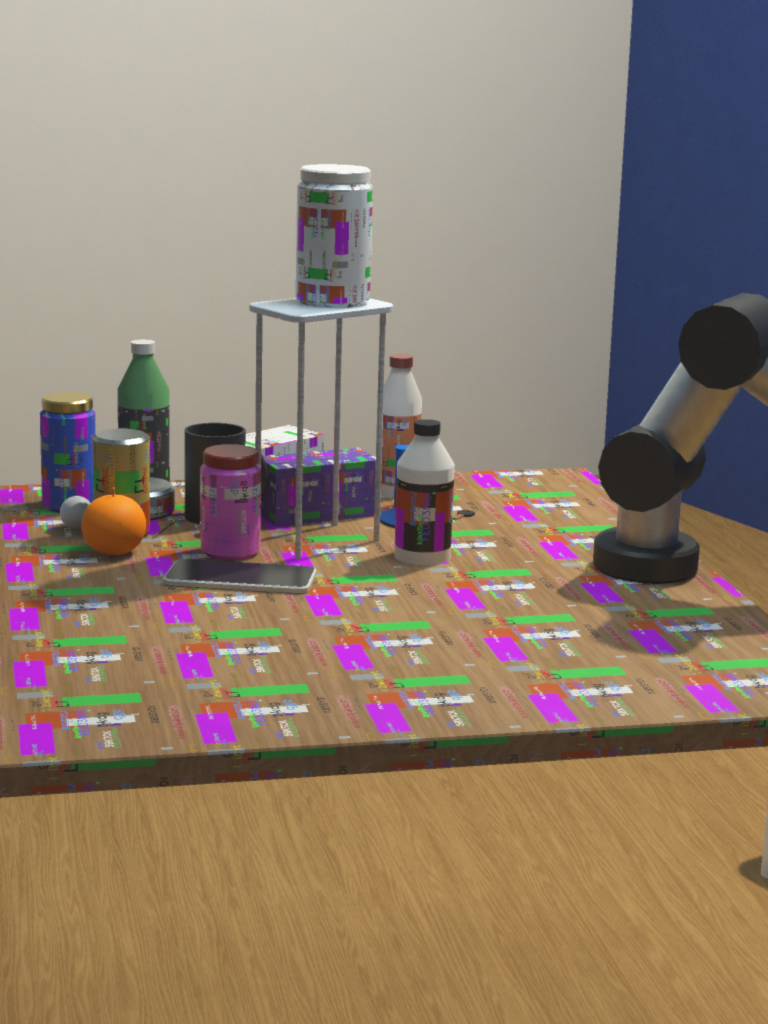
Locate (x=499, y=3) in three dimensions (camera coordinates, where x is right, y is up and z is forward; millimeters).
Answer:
(333, 1466, 5265)

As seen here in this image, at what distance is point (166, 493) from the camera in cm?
223.4

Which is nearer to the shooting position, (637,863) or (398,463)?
(398,463)

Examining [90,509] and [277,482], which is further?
[277,482]

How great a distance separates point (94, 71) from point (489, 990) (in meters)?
2.724

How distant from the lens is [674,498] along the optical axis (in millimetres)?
2053

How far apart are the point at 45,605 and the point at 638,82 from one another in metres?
4.058

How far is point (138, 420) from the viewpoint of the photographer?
2.286m

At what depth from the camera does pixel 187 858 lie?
3.269 metres

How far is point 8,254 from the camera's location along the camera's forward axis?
4628mm

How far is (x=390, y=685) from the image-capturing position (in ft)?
5.677

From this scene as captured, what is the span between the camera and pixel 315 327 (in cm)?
519.1

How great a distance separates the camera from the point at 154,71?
4.724 meters

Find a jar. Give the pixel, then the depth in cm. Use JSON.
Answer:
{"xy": [66, 447], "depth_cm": 222.1}

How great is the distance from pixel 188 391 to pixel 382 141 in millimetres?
904

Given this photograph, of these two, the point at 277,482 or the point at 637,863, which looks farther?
the point at 637,863

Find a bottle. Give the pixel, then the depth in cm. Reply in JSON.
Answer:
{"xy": [424, 498], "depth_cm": 206.9}

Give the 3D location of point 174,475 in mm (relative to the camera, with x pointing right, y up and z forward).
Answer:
(-580, 101, 5056)

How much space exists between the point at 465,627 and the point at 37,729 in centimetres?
48.8
